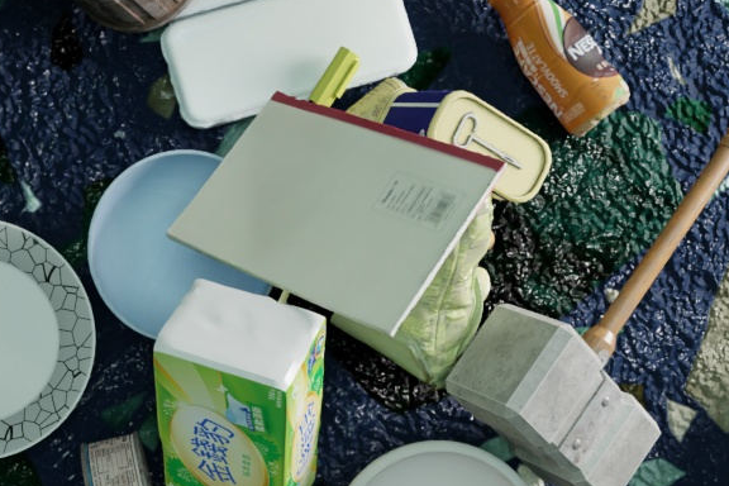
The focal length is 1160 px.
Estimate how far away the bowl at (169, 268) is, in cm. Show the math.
Endpoints: (125, 169), (176, 308)
Physical size ≈ 11.8 cm
Size in the image = √((176 − 125)² + (308 − 169)²) = 148 px
Depth = focal length × physical size / size in the image = 1160 × 11.8 / 148 = 92.5 cm
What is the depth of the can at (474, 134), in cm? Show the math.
Endpoints: (400, 92), (542, 185)
Physical size ≈ 13.4 cm
Size in the image = √((542 − 400)² + (185 − 92)²) = 170 px
Depth = focal length × physical size / size in the image = 1160 × 13.4 / 170 = 91.4 cm
